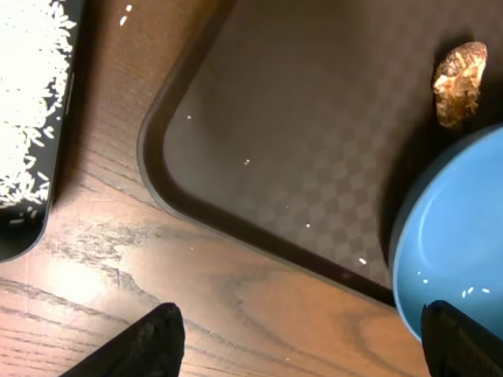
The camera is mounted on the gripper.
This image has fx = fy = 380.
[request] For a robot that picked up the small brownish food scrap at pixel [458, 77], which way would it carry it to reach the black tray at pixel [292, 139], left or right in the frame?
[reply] left
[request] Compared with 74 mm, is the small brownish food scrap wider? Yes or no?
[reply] no
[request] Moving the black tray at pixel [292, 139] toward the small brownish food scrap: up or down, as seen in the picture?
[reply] up
